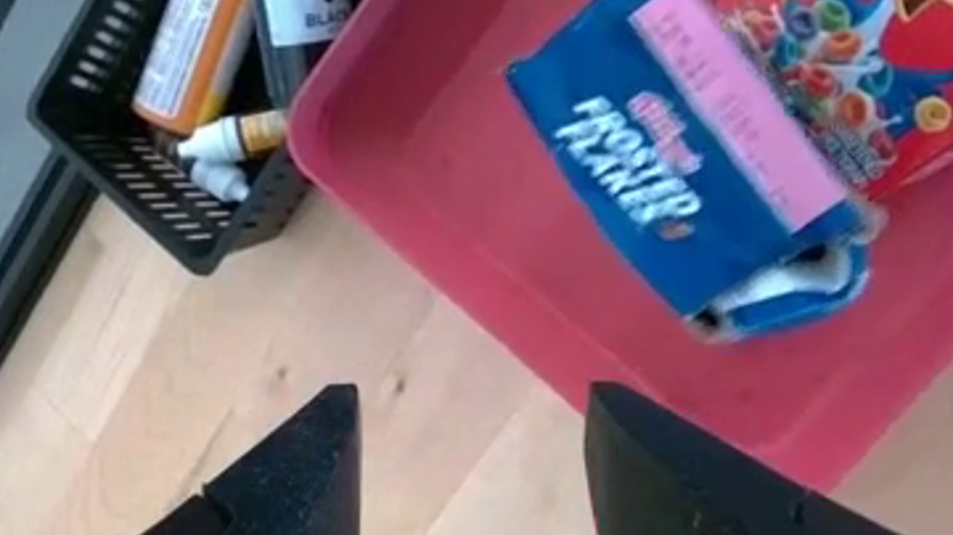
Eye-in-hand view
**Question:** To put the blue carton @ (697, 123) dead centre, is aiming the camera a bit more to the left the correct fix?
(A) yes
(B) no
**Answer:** (B)

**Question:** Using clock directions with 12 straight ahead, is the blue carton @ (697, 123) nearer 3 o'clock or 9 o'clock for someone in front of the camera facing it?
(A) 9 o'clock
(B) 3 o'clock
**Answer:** (A)

